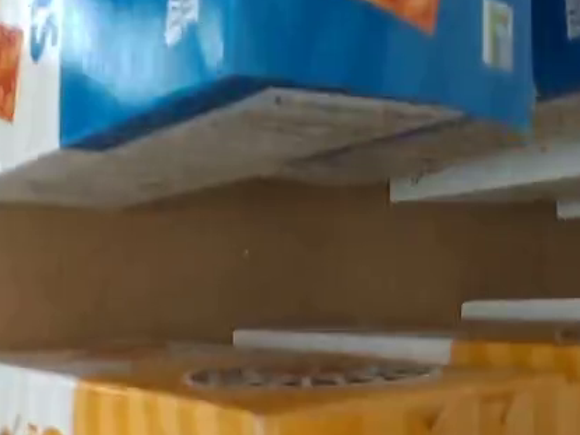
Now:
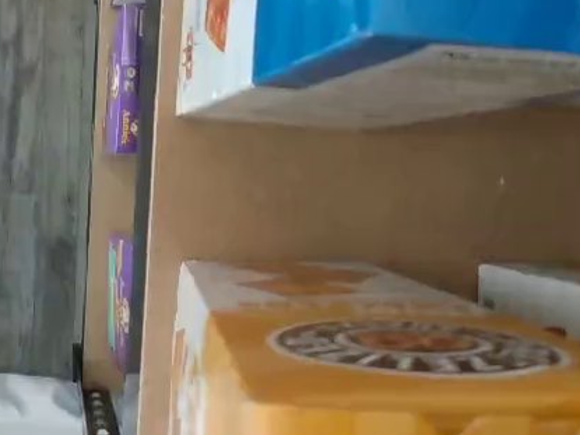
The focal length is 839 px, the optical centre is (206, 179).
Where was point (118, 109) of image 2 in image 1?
out of view
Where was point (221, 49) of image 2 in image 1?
[7, 120]
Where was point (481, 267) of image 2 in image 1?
[235, 333]
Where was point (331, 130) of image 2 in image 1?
[94, 211]
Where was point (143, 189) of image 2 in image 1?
out of view
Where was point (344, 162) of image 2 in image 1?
[108, 242]
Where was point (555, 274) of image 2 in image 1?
[304, 332]
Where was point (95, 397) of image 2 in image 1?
out of view
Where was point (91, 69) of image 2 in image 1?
out of view
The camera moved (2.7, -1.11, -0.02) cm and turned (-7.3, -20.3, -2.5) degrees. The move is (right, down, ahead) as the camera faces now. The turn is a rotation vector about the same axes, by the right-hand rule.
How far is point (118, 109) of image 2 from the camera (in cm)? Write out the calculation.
Match in image 1: out of view, so can't triangulate
Depth by eye ≈ 79.6 cm
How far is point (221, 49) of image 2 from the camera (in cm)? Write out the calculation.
Match in image 1: (7, 120)
Lens distortion: small
Without the rotation = (7, 120) rotated by (7.3, 20.3, 2.5) degrees = (313, 10)
Parallax in x = 313 - 221 = 92 px
Pixels from centre = 313 - 206 = 107 px
Depth = (focal length × move right - pixels from centre × move ahead) / parallax = (839 × 2.7 - 107 × (-0.02)) / 92 = (2265.3 - (-2.14)) / 92 = 2267.44 / 92 = 24.6 cm
